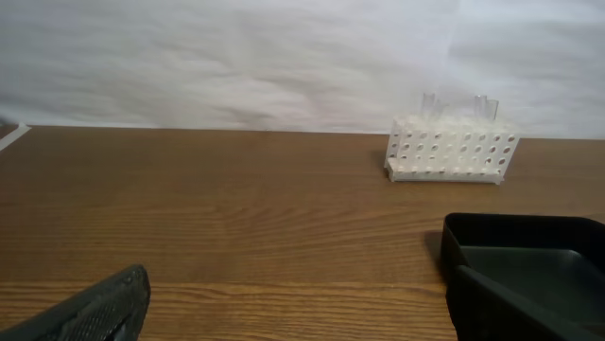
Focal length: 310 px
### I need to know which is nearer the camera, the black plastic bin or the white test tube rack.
The black plastic bin

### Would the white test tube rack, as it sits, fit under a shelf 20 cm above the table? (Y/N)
Y

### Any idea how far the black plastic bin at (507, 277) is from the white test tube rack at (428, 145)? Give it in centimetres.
20.2 cm

